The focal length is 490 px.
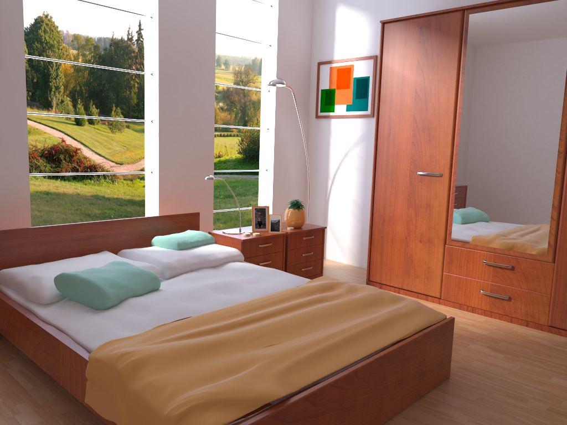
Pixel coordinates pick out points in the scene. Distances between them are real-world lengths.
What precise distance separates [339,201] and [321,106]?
91 cm

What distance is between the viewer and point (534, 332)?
116 inches

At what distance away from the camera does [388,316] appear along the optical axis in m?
2.17

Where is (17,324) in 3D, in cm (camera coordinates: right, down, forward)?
(-122, 52, 226)

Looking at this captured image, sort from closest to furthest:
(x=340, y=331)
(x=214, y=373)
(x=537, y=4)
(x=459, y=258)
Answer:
(x=214, y=373) → (x=340, y=331) → (x=537, y=4) → (x=459, y=258)

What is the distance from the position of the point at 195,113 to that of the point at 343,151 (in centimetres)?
142

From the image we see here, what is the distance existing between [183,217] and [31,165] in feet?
7.76

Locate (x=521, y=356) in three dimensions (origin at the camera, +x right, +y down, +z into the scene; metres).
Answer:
(1.26, 0.76, 2.60)

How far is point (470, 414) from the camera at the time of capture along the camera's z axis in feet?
6.60

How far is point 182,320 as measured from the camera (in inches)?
79.6

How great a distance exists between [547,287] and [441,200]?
844 mm

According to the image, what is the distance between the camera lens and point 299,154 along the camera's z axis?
185 inches

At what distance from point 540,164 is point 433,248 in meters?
0.89

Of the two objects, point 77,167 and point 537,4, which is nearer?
point 537,4

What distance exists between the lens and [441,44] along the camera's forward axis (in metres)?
3.29

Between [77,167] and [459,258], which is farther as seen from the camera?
[77,167]

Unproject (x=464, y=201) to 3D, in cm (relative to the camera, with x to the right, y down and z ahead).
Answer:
(120, -8, 325)

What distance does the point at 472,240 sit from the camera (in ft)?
10.6

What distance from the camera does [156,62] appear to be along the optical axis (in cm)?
351

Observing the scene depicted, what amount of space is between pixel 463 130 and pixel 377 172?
718 mm

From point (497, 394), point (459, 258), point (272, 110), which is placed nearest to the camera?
point (497, 394)

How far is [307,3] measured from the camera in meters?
4.52
